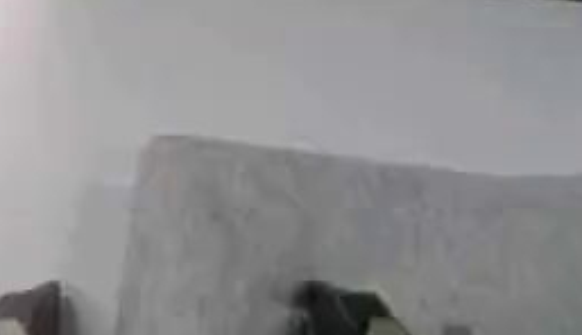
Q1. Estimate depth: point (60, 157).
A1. Looking through the camera, point (60, 157) is about 0.290 m away.

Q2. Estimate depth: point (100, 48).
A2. Looking through the camera, point (100, 48) is about 0.379 m away.

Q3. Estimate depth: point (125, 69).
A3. Looking through the camera, point (125, 69) is about 0.365 m away.

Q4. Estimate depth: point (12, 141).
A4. Looking through the camera, point (12, 141) is about 0.292 m away.

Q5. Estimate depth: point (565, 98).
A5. Looking through the camera, point (565, 98) is about 0.433 m away.

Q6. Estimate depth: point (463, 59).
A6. Looking through the camera, point (463, 59) is about 0.452 m away.

